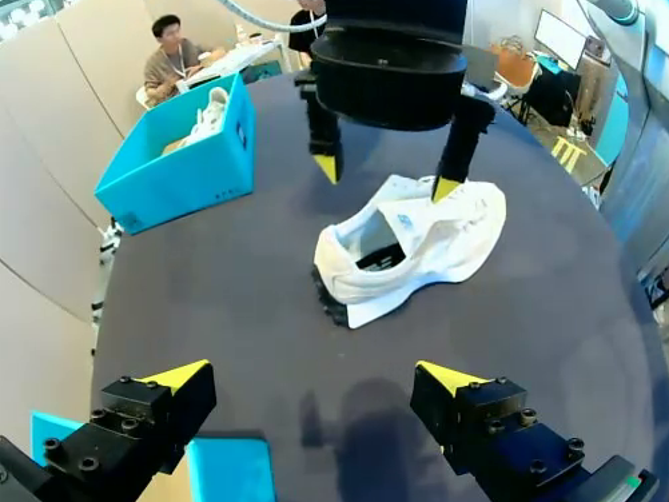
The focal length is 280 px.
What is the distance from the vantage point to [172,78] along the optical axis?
1542 mm

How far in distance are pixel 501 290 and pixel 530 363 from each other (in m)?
0.106

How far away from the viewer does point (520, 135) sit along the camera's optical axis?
0.506 m

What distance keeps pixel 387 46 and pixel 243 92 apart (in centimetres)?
63.2

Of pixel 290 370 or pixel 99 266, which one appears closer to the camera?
pixel 290 370

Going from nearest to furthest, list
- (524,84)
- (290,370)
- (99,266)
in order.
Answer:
(290,370)
(524,84)
(99,266)

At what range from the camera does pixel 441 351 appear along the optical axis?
29.5 cm

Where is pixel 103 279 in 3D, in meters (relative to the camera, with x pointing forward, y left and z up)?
(1.468, 1.591, -0.188)

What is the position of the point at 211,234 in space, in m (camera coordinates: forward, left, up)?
(0.456, 0.212, 0.030)

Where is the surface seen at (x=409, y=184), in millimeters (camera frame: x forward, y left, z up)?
(305, -85, 74)

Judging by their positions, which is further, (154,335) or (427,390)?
(154,335)

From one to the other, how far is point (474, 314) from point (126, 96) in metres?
2.722

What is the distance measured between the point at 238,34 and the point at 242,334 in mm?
1995

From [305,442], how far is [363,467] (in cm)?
7.1

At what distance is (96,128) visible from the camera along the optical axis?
1.477m

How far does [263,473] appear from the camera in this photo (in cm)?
22.9

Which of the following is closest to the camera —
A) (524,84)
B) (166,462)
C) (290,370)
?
(166,462)

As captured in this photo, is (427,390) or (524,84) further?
(524,84)

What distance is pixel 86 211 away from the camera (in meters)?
1.421

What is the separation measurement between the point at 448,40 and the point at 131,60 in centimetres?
265.3

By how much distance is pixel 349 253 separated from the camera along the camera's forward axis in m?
0.333

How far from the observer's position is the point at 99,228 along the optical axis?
1.564 m

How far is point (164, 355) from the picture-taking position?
33.5 cm
